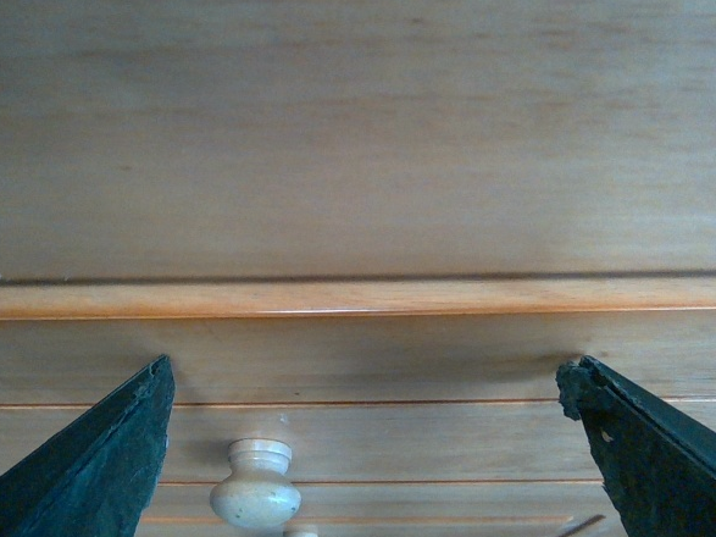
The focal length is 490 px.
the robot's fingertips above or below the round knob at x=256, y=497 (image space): Above
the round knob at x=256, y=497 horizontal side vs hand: Left
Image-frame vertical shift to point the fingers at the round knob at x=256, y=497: Down
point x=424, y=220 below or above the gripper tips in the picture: Above
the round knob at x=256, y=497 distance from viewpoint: 5 inches
